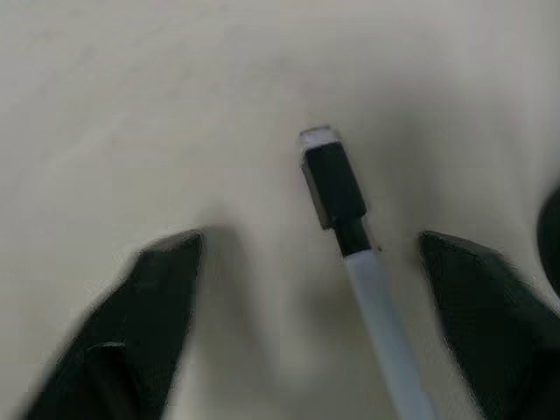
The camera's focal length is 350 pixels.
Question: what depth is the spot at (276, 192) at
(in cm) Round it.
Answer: approx. 10 cm

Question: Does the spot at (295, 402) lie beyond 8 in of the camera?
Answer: nope

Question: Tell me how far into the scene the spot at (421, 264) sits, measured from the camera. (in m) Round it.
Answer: approx. 0.10 m

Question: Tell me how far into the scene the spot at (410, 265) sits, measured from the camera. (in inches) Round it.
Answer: approx. 4 in

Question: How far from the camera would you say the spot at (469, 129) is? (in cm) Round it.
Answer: approx. 11 cm

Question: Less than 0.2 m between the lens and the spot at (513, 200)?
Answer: yep

